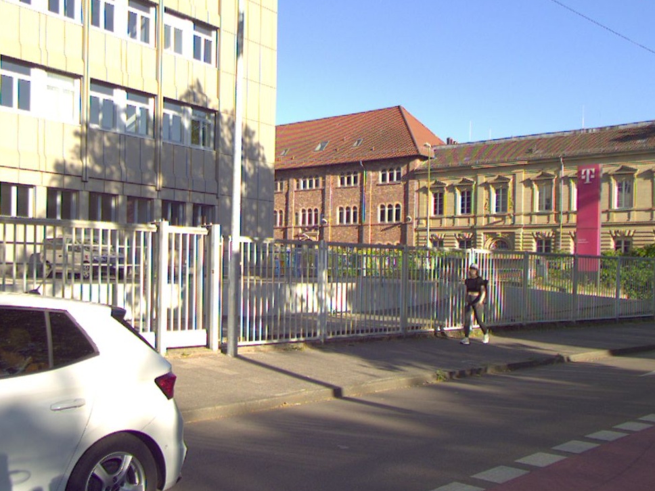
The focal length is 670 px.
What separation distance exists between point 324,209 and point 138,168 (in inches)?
1445

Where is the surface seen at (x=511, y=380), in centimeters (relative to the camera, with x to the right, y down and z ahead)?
(265, 193, 1049)

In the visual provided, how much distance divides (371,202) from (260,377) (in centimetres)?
5694

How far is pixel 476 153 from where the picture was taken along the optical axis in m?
61.7

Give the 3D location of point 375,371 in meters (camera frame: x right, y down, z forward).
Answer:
(0.66, 1.78, 10.06)

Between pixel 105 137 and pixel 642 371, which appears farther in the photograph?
pixel 105 137

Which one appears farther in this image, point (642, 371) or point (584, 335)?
point (584, 335)

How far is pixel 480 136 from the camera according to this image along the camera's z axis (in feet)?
213

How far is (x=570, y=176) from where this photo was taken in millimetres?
55990

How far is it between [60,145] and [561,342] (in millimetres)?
23237

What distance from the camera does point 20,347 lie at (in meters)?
3.75

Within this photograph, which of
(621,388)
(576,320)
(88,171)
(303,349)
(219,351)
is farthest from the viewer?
(88,171)

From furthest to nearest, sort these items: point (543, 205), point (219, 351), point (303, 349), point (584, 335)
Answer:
point (543, 205) > point (584, 335) > point (303, 349) > point (219, 351)

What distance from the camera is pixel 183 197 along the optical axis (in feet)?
118

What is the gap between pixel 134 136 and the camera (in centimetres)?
3332

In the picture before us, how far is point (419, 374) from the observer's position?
10284 mm

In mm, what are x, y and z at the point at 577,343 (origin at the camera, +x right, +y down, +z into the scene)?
(5117, 2000, 15163)

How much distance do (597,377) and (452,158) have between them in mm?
52068

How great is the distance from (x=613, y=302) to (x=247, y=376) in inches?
637

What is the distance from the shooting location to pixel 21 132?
27.9 metres

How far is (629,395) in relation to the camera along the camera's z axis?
366 inches

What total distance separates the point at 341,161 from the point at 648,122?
2525cm

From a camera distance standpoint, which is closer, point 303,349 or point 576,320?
point 303,349
